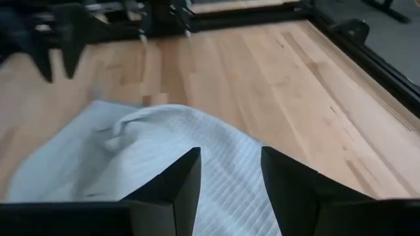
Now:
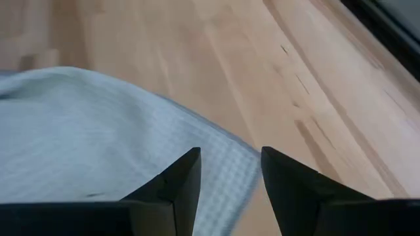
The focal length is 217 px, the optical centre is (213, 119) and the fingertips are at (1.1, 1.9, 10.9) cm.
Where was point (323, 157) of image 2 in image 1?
[370, 187]
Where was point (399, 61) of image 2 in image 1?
out of view
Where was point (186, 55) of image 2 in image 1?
[259, 107]
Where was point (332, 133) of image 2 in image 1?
[376, 172]
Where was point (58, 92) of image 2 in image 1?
[173, 122]
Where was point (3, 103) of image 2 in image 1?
[137, 124]
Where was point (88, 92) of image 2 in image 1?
[194, 123]
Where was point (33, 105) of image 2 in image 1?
[156, 129]
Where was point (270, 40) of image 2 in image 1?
[321, 102]
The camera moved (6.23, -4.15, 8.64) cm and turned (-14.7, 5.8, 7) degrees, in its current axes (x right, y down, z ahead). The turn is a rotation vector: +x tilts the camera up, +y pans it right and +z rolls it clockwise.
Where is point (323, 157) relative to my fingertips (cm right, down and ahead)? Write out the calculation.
Same point in image 1: (370, 187)
Lens distortion: small
Without the rotation = (370, 187) rotated by (14.7, -5.8, -7) degrees = (337, 111)
Shift in y = 111 - 157 = -46 px
Pixels from centre = 111 - 119 = -8 px
Depth = (focal length · move down - pixels from centre · move ahead) / shift = (217 · (-4.15) - (-8) · 8.64) / (-46) = (-900.55 - (-69.12)) / (-46) = -831.43 / (-46) = 18.1 cm
Right of the camera = (x - centre x) · depth / focal length = (323 - 213) · 18.1 / 217 = 9.2 cm
Down from the camera = (y - centre y) · depth / focal length = (157 - 119) · 18.1 / 217 = 3.2 cm
From the fingertips = (right, down, depth) - fingertips = (9.2, 3.2, 18.1) - (1.1, 1.9, 10.9) = (8.1, 1.3, 7.2) cm
Between the fingers? no
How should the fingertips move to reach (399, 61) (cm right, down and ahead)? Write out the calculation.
Same point in image 1: out of view, so can't triangulate
Depth by eye ≈ 22.7 cm
Right of the camera ≈ 19.8 cm
Down from the camera ≈ -6.1 cm
From the fingertips = (right, down, depth) - fingertips = (19.8, -6.1, 22.7) - (1.1, 1.9, 10.9) = (18.7, -8.0, 11.8) cm
Between the fingers? no
